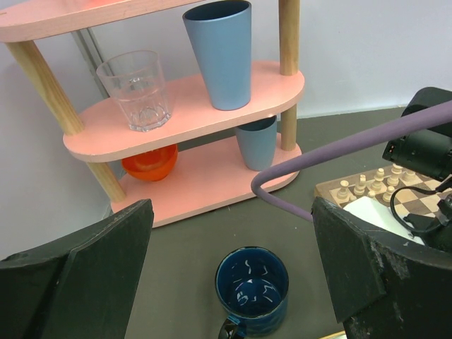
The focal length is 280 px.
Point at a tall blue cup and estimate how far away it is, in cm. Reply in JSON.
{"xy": [219, 26], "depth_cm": 31.5}
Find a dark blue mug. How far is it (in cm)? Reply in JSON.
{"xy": [251, 277], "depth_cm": 38.7}
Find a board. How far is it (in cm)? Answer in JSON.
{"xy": [408, 201], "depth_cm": 44.4}
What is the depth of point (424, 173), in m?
0.239
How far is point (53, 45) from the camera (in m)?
0.518
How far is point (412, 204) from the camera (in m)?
0.439
